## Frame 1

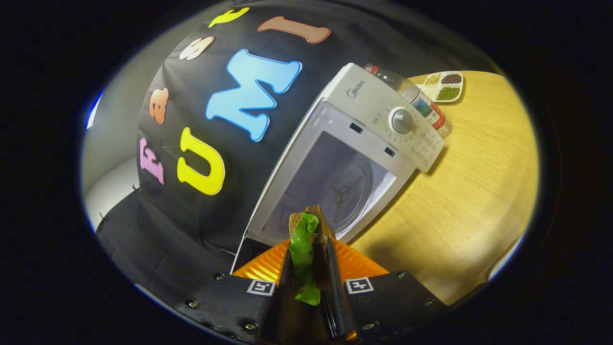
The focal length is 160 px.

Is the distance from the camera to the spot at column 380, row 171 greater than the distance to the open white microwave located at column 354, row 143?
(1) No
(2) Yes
2
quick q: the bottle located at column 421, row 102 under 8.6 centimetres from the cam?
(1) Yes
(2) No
2
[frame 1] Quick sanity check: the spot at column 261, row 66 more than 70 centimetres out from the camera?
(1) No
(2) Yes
1
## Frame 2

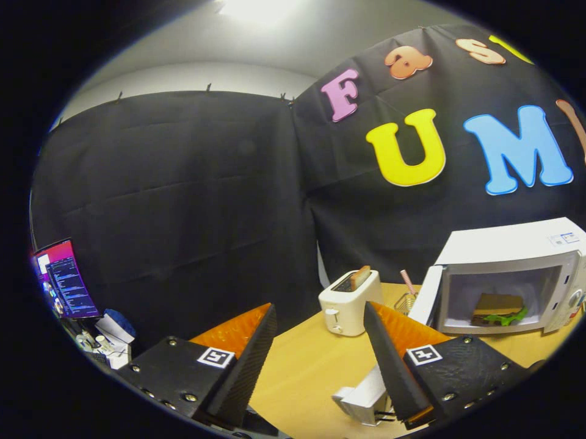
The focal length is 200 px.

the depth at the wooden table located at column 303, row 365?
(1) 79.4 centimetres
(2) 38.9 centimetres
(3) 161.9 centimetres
2
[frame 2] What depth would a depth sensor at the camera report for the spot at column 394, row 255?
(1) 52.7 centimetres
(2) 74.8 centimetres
2
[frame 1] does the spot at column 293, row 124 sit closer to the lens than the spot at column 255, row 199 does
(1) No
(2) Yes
2
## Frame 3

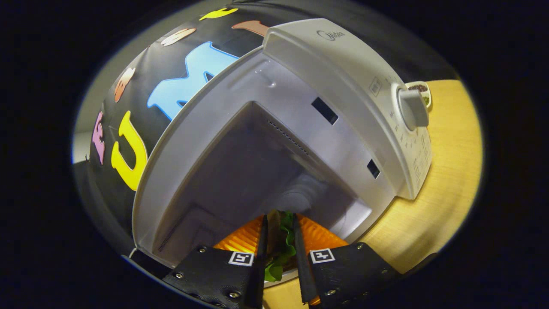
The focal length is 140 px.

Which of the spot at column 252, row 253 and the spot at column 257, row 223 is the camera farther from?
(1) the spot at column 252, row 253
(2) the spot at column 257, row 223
2
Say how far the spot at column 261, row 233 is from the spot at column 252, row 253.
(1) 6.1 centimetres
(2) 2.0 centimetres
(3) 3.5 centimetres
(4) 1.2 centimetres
3
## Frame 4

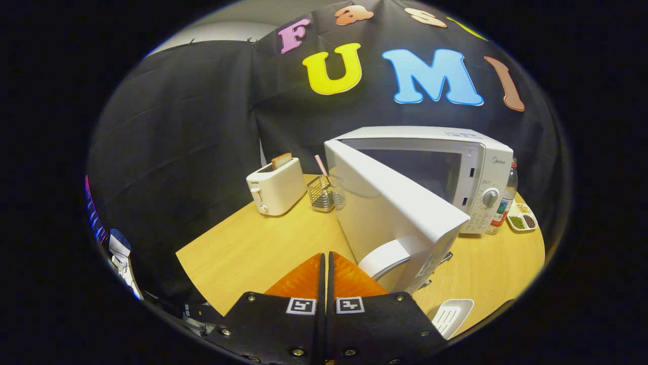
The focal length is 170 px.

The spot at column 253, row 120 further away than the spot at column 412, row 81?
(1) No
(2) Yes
2
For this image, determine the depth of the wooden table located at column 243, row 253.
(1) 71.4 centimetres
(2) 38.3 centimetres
2
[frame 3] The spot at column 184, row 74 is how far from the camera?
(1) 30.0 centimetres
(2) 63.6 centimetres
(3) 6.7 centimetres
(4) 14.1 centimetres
1
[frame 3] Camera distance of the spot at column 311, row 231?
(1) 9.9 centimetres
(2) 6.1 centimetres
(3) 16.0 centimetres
1
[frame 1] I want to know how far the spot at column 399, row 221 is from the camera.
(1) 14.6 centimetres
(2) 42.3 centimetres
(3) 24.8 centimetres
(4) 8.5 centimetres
3
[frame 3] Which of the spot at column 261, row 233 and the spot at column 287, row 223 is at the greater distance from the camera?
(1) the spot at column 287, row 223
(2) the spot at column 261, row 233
1
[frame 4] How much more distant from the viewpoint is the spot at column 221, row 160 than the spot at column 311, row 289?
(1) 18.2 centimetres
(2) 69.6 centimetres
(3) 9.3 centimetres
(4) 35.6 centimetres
2
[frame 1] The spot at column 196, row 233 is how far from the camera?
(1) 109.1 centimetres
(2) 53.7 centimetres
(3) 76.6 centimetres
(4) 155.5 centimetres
3
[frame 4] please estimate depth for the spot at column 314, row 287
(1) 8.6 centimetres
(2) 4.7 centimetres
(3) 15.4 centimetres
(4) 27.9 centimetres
1
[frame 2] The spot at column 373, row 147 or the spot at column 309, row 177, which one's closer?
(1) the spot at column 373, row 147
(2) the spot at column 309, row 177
1
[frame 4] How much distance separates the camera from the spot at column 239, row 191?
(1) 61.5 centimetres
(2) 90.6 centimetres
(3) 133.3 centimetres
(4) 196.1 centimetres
2
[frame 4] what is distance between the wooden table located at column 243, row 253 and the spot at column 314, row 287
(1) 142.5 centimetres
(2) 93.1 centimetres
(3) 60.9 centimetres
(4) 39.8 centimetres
4
